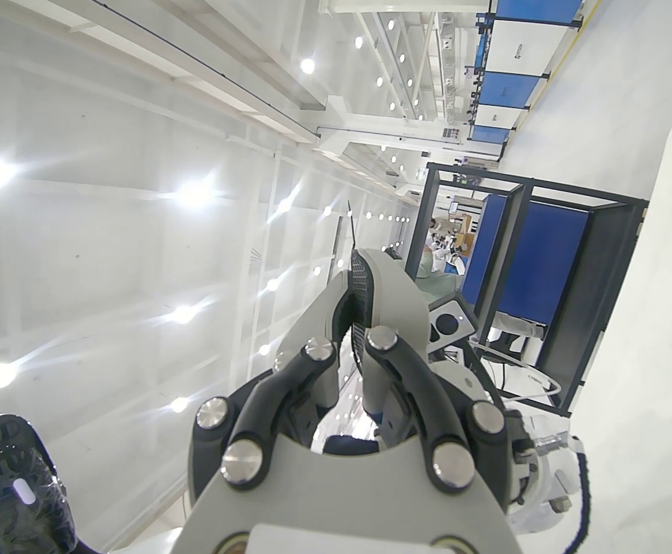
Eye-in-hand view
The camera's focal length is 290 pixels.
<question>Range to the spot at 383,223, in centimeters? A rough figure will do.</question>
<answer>approx. 685 cm</answer>
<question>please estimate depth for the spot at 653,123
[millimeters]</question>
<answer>approx. 1462 mm</answer>
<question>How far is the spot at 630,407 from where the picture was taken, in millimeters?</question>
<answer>approx. 359 mm</answer>
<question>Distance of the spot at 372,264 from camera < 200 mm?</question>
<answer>yes</answer>
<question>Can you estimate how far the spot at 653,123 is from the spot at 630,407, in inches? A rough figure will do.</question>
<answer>approx. 84 in</answer>
